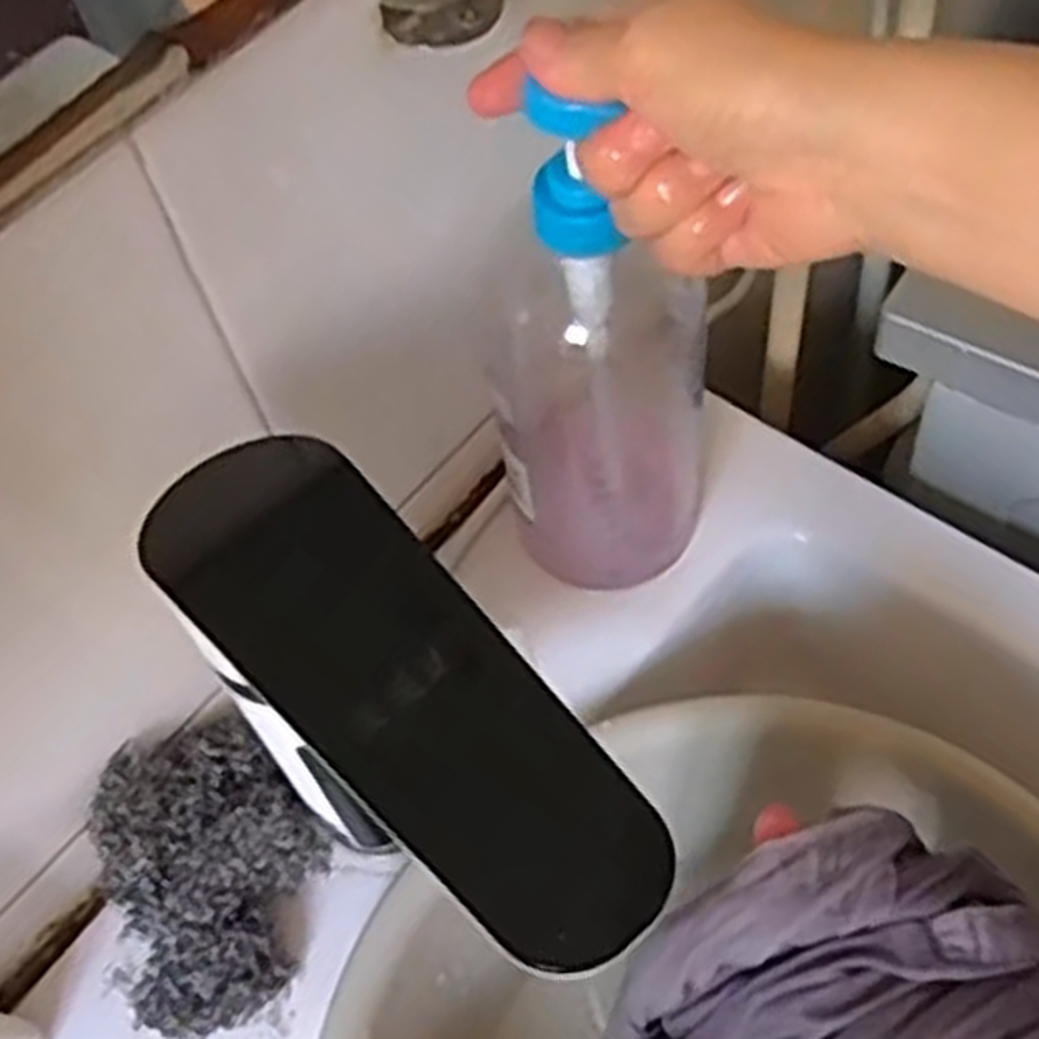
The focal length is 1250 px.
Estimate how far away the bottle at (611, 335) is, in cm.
48.8
